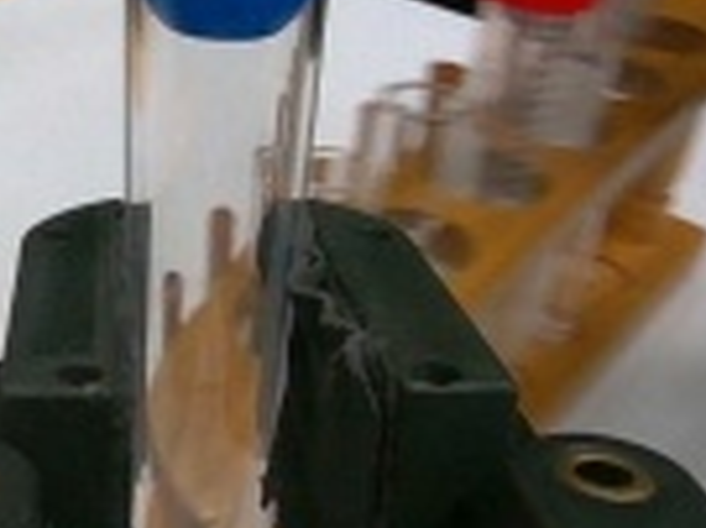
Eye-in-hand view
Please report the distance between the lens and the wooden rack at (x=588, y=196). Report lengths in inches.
9.2 in.
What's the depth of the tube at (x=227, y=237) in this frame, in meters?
0.074 m.
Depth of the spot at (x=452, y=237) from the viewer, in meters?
0.217 m.
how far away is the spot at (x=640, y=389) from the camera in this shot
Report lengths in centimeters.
32.3 cm.
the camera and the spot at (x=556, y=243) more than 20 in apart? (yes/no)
No.
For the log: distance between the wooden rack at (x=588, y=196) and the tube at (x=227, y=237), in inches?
6.6 in.
